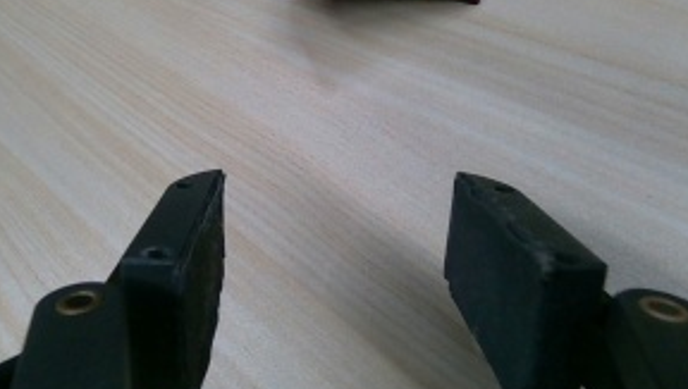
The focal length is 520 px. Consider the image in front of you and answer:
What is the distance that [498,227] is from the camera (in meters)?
0.083

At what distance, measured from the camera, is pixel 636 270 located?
0.124m

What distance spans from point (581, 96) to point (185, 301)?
0.379 feet

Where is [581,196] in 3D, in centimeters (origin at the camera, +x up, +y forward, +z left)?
(0.0, 13.1, -5.6)

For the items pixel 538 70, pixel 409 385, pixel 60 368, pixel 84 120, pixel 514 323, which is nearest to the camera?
pixel 60 368

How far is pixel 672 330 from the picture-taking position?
0.066 metres

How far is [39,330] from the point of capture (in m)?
0.059

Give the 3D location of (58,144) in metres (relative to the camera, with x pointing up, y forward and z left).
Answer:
(0.018, 0.172, 0.101)

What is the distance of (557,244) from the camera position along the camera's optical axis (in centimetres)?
7.5

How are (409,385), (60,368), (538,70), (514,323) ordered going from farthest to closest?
(538,70), (409,385), (514,323), (60,368)

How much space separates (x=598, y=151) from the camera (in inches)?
5.28

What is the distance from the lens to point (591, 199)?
0.131m

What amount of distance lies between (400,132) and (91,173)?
10.2cm

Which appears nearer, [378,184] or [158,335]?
[158,335]

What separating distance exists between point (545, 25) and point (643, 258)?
0.220ft

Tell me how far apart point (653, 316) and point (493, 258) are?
0.073ft

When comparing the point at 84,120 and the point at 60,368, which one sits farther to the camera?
the point at 84,120

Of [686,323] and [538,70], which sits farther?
[538,70]

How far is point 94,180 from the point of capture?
6.44 inches

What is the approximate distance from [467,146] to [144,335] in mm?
99

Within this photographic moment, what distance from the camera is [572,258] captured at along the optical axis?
7.2cm

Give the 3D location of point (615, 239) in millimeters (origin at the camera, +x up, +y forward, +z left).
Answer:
(-10, 127, -61)

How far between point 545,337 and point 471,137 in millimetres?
77
